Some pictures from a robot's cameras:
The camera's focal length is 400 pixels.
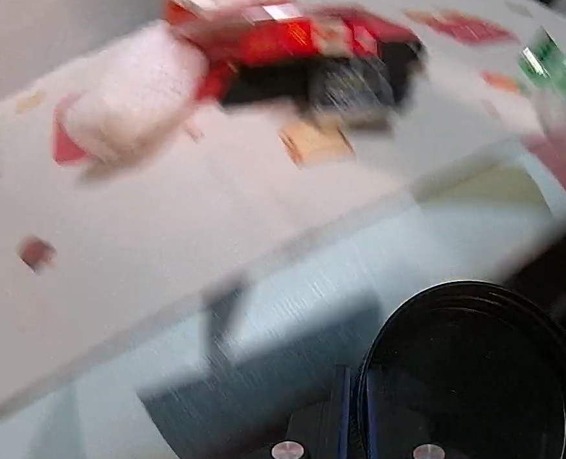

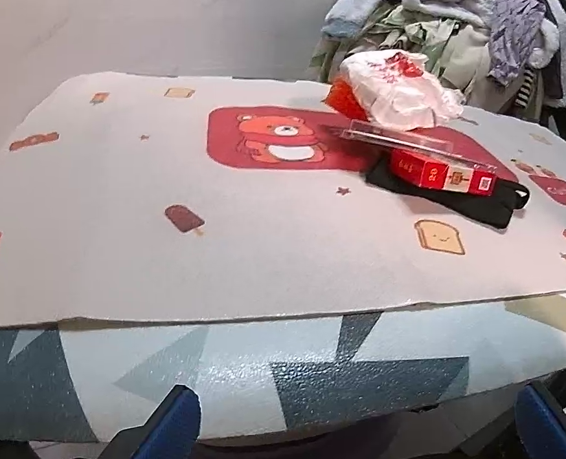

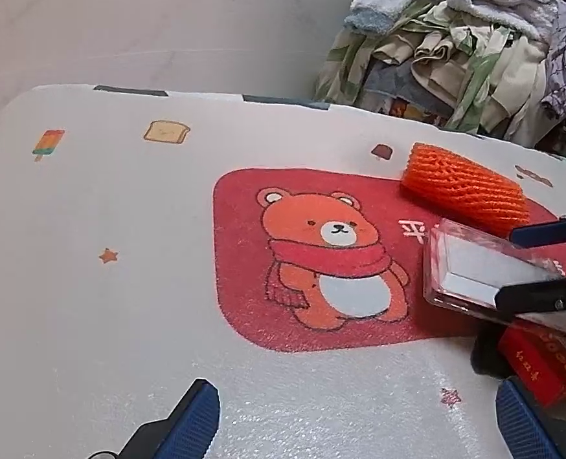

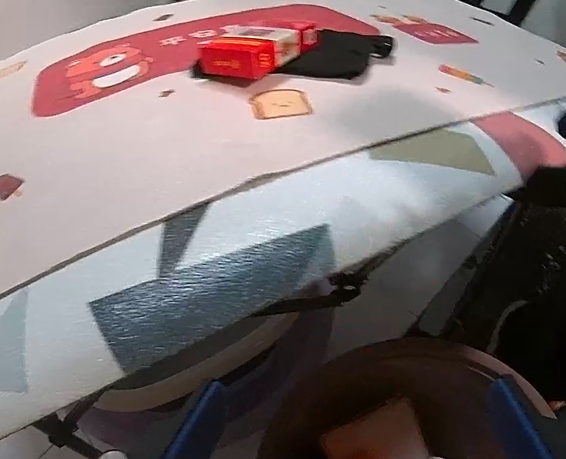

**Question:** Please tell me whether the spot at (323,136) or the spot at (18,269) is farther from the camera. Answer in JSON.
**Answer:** {"estimate": "spot at (323,136)"}

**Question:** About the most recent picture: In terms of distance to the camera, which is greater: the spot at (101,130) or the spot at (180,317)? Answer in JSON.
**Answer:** {"estimate": "spot at (101,130)"}

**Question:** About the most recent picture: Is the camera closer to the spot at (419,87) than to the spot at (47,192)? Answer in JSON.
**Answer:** {"estimate": false}

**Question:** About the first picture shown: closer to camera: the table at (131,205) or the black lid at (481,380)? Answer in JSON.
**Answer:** {"estimate": "black lid"}

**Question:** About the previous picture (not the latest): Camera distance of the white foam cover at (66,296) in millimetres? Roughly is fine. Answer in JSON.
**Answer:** {"estimate_mm": 203}

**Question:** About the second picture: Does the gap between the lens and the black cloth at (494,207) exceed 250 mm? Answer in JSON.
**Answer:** {"estimate": true}

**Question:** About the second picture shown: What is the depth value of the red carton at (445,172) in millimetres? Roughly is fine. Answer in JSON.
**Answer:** {"estimate_mm": 324}

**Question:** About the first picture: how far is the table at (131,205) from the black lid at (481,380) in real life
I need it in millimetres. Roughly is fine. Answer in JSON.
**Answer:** {"estimate_mm": 217}

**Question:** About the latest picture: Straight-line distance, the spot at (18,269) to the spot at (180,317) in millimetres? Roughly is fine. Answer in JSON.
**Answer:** {"estimate_mm": 98}

